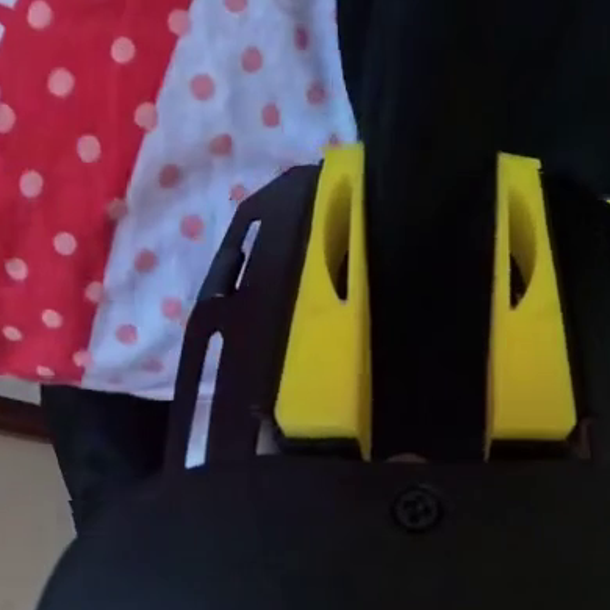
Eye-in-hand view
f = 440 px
Query: For this photo, is the surface at <297, 116> or the surface at <563, 412> closer to the camera? Reply in plain English.
Result: The surface at <563, 412> is closer to the camera.
Query: For this photo, is the surface at <548, 371> or the surface at <175, 263> closer to the camera? Reply in plain English.
Result: The surface at <548, 371> is closer to the camera.
Query: For this photo, is the surface at <587, 374> or the surface at <294, 308> closer to the camera? Reply in plain English.
Result: The surface at <587, 374> is closer to the camera.
